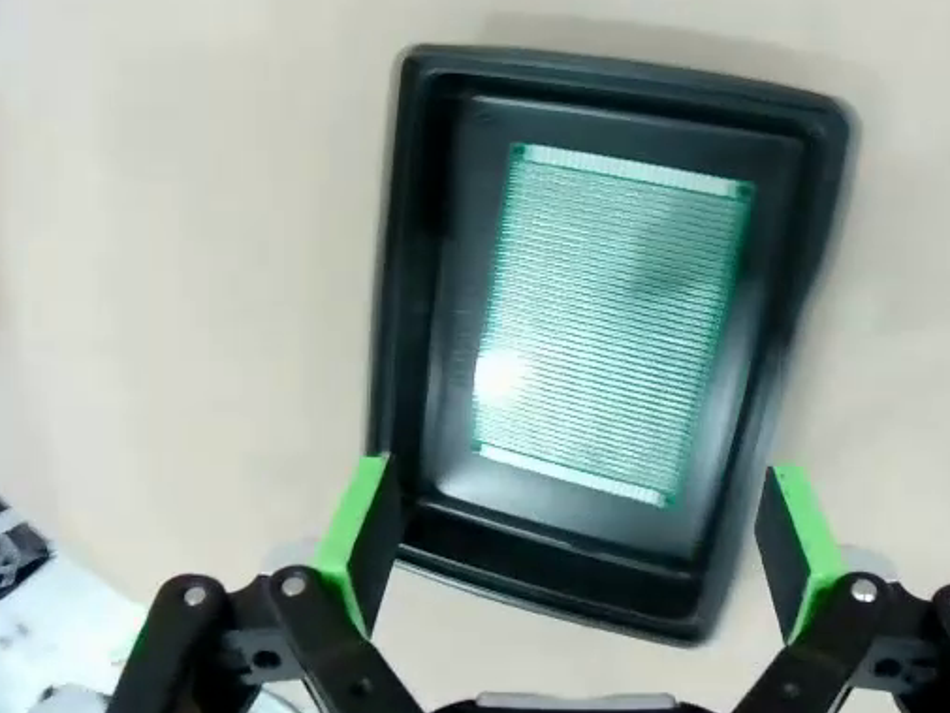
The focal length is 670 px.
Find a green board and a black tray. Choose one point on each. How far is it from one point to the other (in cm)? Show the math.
Green board: at (617, 253), depth ≈ 22.4 cm
Black tray: at (518, 535), depth ≈ 25.3 cm
Offset in the image plane ≈ 11.5 cm
Depth offset = 25.3 - 22.4 = 2.9 cm
Total distance = √(offset in the image plane² + depth offset²) = √(11.5² + 2.9²) = 11.9 cm
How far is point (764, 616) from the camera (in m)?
0.241
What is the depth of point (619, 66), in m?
0.181
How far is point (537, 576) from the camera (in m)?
0.235
